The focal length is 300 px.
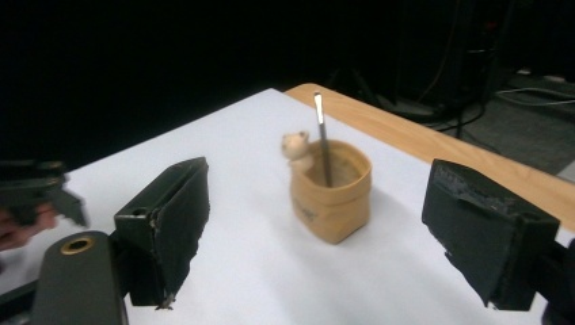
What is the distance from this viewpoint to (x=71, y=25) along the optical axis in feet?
2.656

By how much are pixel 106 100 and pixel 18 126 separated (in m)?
0.238

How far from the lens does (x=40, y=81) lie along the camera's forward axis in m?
0.823

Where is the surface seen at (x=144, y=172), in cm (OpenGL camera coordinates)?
(-21.0, -1.4, -43.5)

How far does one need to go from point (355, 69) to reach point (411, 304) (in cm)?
137.1

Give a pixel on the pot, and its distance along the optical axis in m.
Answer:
(332, 197), 0.248 m

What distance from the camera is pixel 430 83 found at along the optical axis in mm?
1471

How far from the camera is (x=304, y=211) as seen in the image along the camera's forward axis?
0.289 m

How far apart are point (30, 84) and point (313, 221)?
95.0 centimetres

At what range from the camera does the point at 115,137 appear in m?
1.009

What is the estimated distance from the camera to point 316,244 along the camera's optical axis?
0.964ft

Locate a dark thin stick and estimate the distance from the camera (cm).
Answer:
(322,138), 29.8 cm

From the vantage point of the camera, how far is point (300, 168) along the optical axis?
269 mm

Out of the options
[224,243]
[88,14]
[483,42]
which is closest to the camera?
[224,243]

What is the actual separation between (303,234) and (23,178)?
0.250m

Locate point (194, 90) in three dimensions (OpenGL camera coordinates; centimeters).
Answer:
(-34.7, 27.8, -111.3)

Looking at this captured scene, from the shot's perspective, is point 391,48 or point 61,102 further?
point 391,48

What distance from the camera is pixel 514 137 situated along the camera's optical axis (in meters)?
1.355

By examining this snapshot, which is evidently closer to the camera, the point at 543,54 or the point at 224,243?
the point at 224,243
